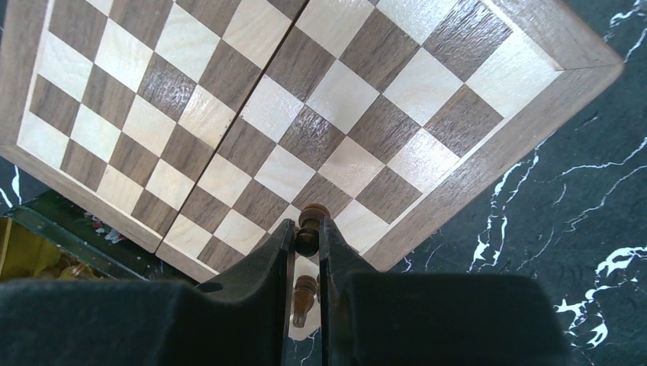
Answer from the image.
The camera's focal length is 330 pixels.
[INFO] the surface at [516, 229] range from camera: 231 mm
[INFO] camera-to-surface at [308, 29] distance: 170 mm
[INFO] foreground pick, the surface at [363, 249] vs the surface at [462, 179]: the surface at [462, 179]
[INFO] the surface at [54, 174] distance to camera: 242 mm
[INFO] est. distance the surface at [516, 229] to the surface at [363, 249]: 109 mm
[INFO] 3D dist the surface at [308, 29] to the surface at [54, 174]: 217 mm
[INFO] farther item, the surface at [500, 339] vs the surface at [41, 248]: the surface at [41, 248]
